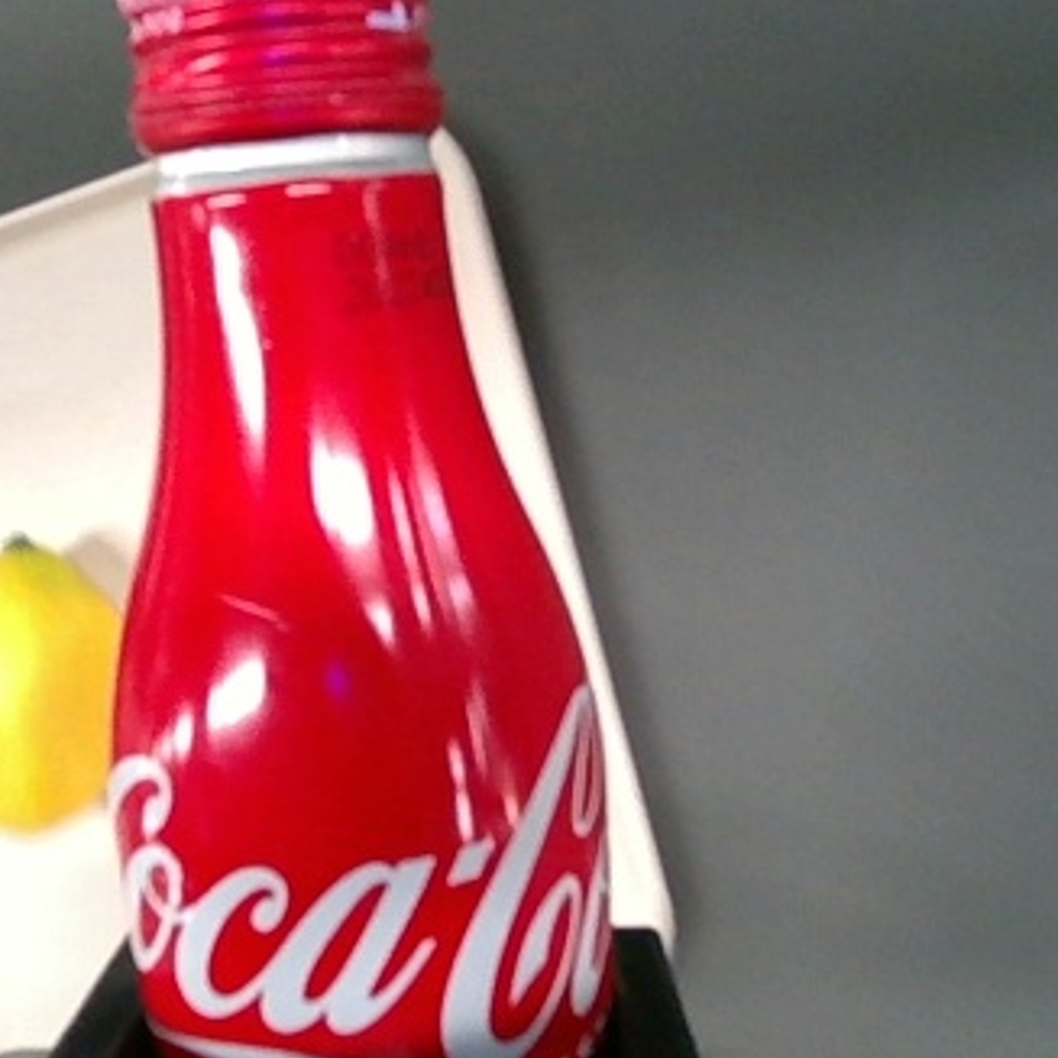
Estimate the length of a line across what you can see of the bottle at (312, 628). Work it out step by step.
Physical span ≈ 4.2 cm
Edges: (126, 634), (569, 620)
Apparent span = sqrt((569 - 126)^2 + (634 - 620)^2) = 443 px
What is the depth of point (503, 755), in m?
0.110
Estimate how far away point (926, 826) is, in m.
0.340
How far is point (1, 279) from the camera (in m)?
0.377
